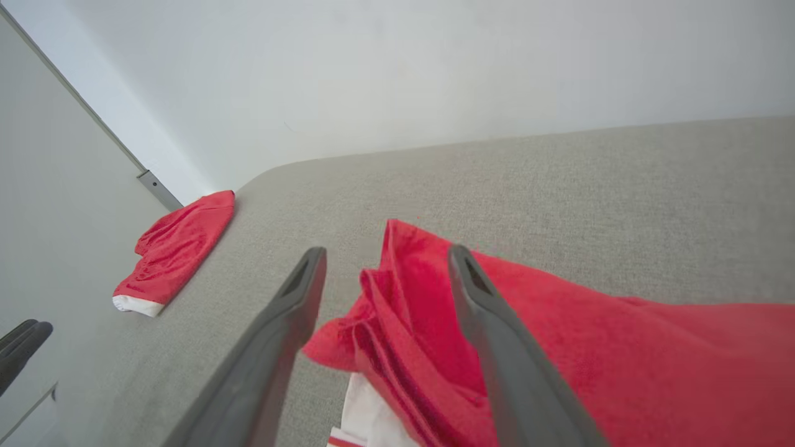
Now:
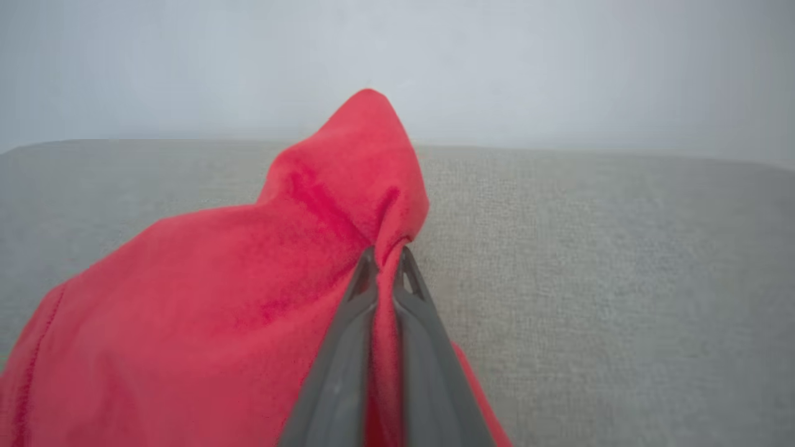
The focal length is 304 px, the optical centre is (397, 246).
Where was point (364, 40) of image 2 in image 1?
[573, 36]
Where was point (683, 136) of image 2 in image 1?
out of view
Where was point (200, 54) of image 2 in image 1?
[417, 76]
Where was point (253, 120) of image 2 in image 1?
[452, 127]
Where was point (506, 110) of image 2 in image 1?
[732, 81]
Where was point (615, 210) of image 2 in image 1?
out of view
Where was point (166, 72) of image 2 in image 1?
[386, 96]
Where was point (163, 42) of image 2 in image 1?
[389, 72]
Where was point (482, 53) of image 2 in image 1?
[705, 27]
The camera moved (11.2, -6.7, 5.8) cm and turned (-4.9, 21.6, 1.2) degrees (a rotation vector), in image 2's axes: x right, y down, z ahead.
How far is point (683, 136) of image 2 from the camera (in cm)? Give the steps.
Match in image 1: out of view, so can't triangulate
Depth ≈ 37.8 cm
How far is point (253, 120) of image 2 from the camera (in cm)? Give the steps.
Match in image 1: (452, 127)
Lens distortion: small
Corrected for the turn = (452, 127) rotated by (4.9, -21.6, -1.2) degrees = (333, 95)
Shift in x = 333 - 253 = 80 px
Pixels from centre = 333 - 397 = -64 px
Depth = (focal length * move right - pixels from centre * move ahead) / shift = (304 * 11.2 - (-64) * 5.8) / 80 = (3404.8 - (-371.2)) / 80 = 3776 / 80 = 47.2 cm
